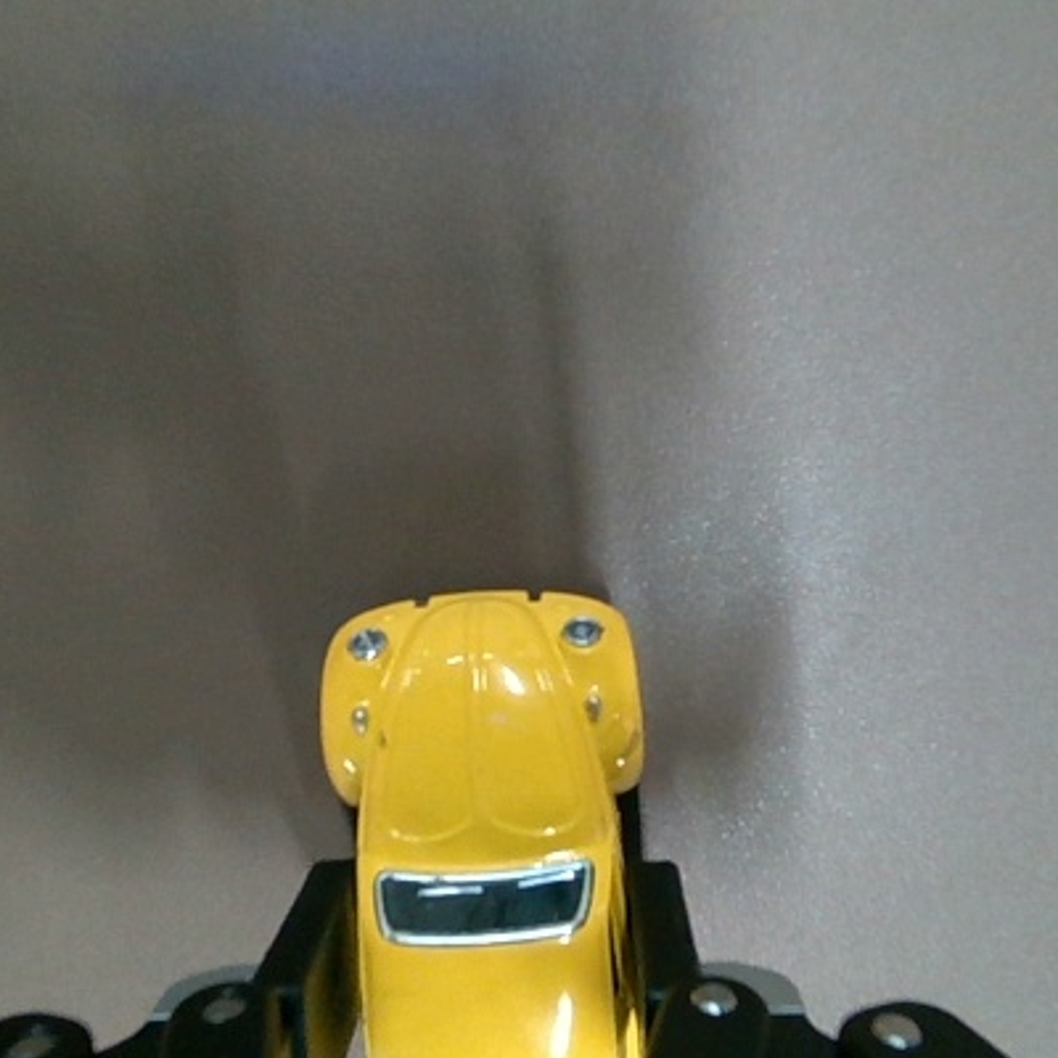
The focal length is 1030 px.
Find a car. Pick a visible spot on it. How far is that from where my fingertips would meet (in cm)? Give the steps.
Where the fingertips would meet: at (497, 908), depth ≈ 16.4 cm
Car: at (485, 749), depth ≈ 13.6 cm
Forward = object depth - fingertip depth = 13.6 - 16.4 = -2.8 cm
Right of the fingertips ≈ 0.0 cm
Down from the fingertips ≈ -3.1 cm
Distance = √(forward² + right² + down²) = √((-2.8)² + 0.0² + (-3.1)²) = 4.2 cm
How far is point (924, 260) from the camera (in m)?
0.152
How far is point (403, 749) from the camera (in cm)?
13.6
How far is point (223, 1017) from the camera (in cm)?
11.3
